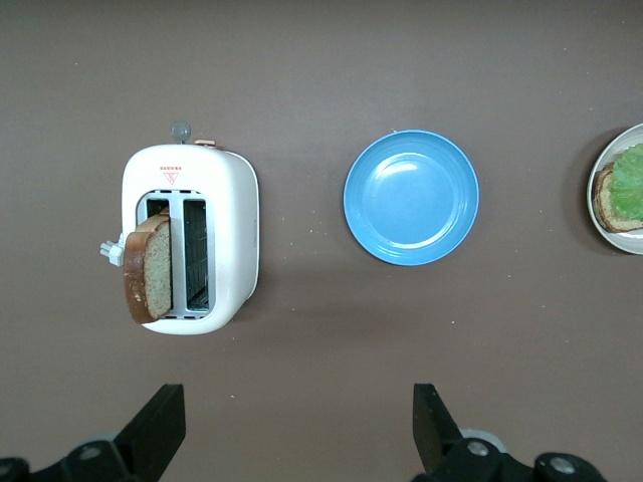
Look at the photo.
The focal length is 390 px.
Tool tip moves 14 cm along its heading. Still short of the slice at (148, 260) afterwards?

Yes

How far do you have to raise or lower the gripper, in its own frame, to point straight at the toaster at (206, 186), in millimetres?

Up 104 mm

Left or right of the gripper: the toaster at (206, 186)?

Left

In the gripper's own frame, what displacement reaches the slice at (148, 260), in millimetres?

Left 164 mm, up 28 mm, forward 221 mm

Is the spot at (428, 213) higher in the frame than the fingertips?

Yes

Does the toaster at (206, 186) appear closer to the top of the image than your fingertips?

Yes

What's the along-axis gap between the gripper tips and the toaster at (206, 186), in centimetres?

Roughly 27.6 cm

